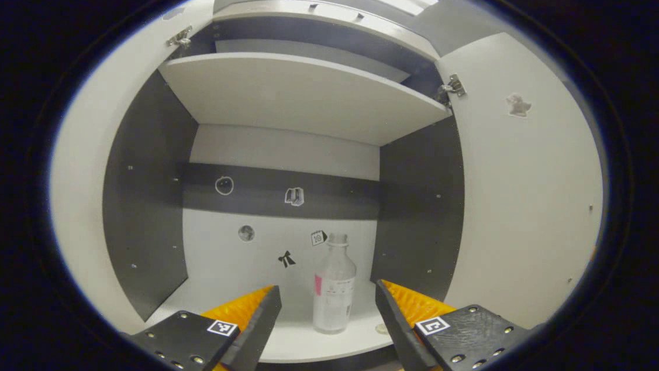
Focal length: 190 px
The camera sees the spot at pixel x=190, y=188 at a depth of 35.0 cm.
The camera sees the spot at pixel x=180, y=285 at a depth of 26.8 cm.
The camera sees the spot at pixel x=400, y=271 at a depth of 36.2 cm.
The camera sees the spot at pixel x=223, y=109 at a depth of 31.2 cm.
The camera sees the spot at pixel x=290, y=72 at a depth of 22.1 cm.
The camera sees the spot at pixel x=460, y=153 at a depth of 25.9 cm.
